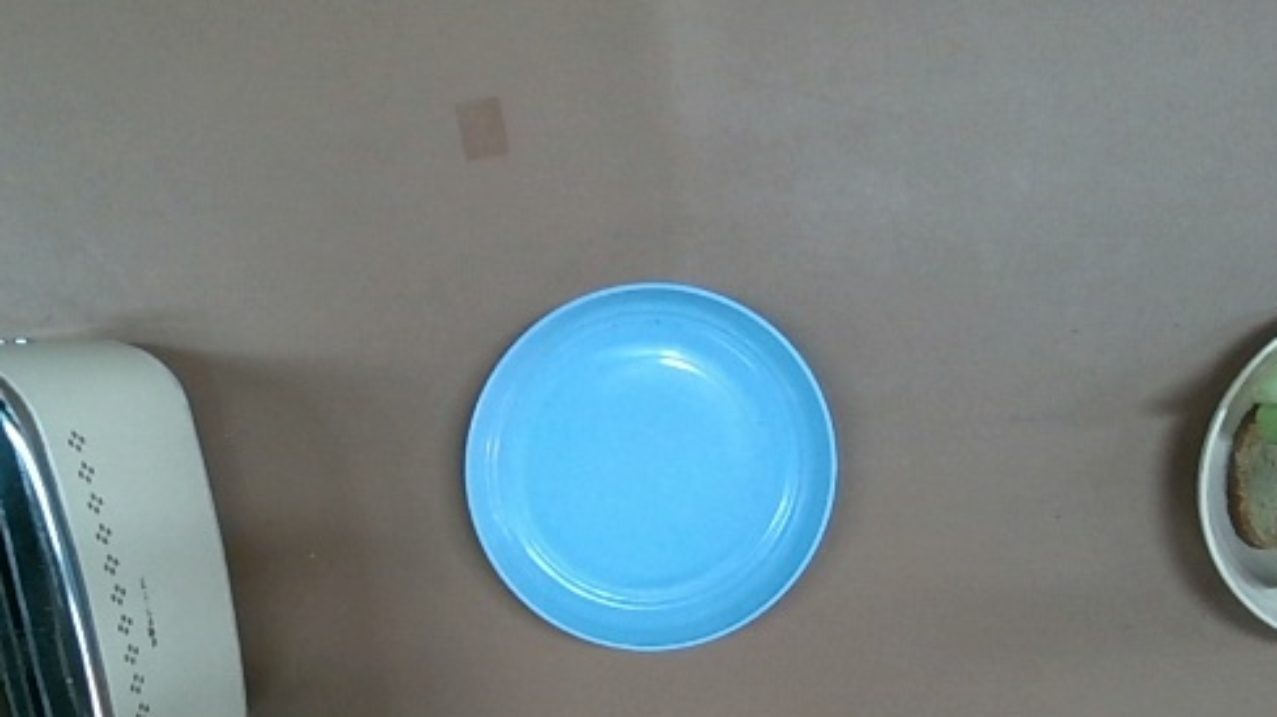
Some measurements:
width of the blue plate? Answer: 19.8 cm.
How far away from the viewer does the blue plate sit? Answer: 55.2 cm.
